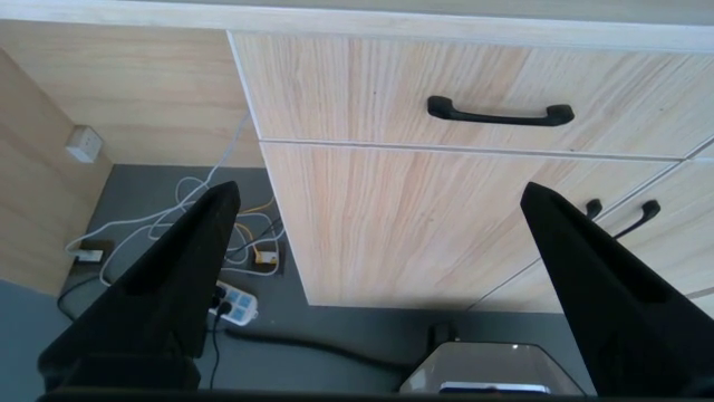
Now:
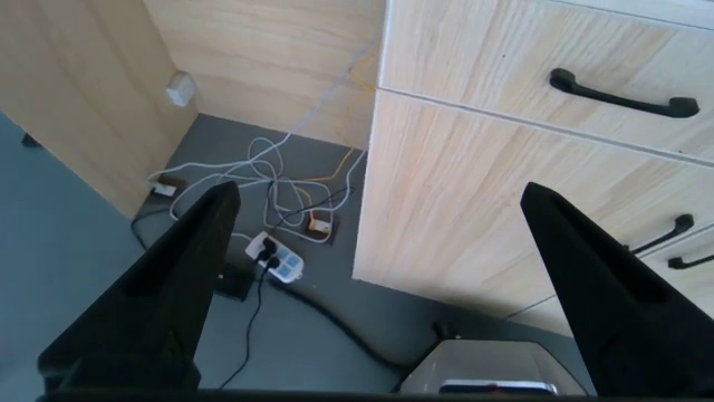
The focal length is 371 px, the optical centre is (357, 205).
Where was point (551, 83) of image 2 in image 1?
[430, 112]
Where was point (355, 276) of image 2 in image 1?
[311, 303]
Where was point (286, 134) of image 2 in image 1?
[212, 168]
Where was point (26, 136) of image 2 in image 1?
out of view
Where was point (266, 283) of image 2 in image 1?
[220, 333]
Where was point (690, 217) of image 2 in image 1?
[597, 201]
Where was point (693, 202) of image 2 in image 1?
[597, 188]
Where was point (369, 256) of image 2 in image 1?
[317, 284]
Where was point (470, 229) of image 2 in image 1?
[404, 245]
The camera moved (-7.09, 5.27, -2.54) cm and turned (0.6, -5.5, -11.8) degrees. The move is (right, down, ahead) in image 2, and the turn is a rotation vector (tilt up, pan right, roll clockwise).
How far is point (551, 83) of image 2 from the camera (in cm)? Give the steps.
Same point in image 1: (430, 112)
Lens distortion: small
Without the rotation = (430, 112) rotated by (-0.6, 5.5, 11.8) degrees = (485, 135)
Disparity in x = 485 - 551 = -66 px
Pixels from centre = 485 - 357 = 128 px
Depth = (focal length × move right - pixels from centre × move ahead) / disparity = (371 × (-7.09) - 128 × (-2.54)) / (-66) = (-2630.39 - (-325.12)) / (-66) = -2305.27 / (-66) = 34.9 cm
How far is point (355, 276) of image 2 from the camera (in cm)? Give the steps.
Same point in image 1: (311, 303)
Lens distortion: small
Without the rotation = (311, 303) rotated by (-0.6, 5.5, 11.8) degrees = (327, 298)
Disparity in x = 327 - 355 = -28 px
Pixels from centre = 327 - 357 = -30 px
Depth = (focal length × move right - pixels from centre × move ahead) / disparity = (371 × (-7.09) - (-30) × (-2.54)) / (-28) = (-2630.39 - 76.2) / (-28) = -2706.59 / (-28) = 96.7 cm
